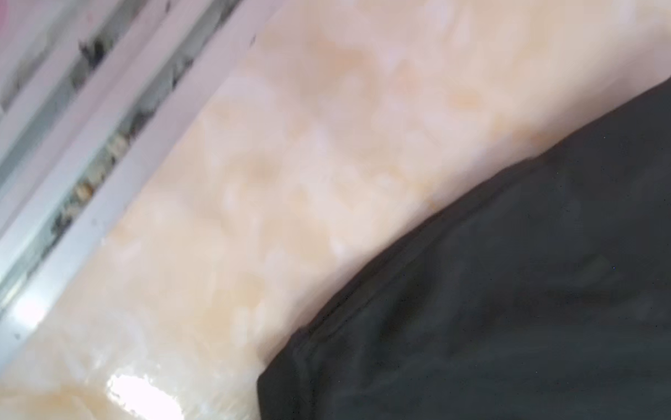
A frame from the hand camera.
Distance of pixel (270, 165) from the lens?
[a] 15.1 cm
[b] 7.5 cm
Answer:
a
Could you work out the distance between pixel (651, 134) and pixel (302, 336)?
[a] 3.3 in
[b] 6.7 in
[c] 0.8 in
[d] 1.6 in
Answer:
b
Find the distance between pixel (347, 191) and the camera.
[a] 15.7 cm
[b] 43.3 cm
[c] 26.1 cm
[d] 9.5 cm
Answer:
a
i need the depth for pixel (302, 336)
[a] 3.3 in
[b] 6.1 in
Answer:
b
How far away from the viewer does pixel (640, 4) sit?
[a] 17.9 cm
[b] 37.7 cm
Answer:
a
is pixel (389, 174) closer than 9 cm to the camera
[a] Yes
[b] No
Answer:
b
